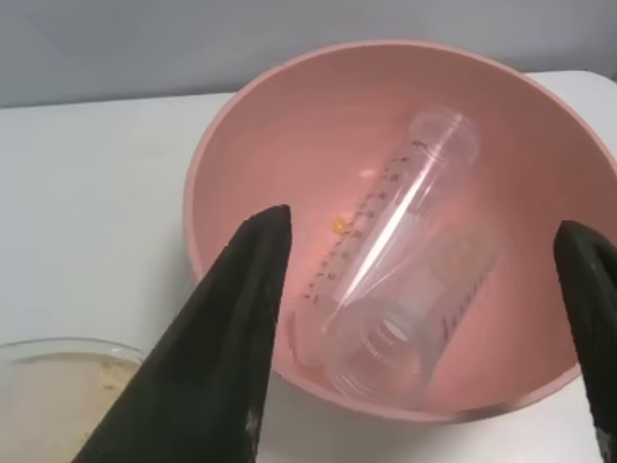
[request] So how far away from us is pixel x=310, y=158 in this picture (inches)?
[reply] Approximately 8.7 inches.
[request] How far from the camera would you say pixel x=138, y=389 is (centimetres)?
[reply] Approximately 8.4 centimetres.
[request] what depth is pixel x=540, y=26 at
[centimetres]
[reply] Approximately 28.8 centimetres.
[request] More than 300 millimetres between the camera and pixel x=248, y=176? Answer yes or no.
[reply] No.
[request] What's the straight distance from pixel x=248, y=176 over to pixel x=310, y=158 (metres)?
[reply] Approximately 0.032 metres.
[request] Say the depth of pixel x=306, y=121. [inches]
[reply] Approximately 8.4 inches.
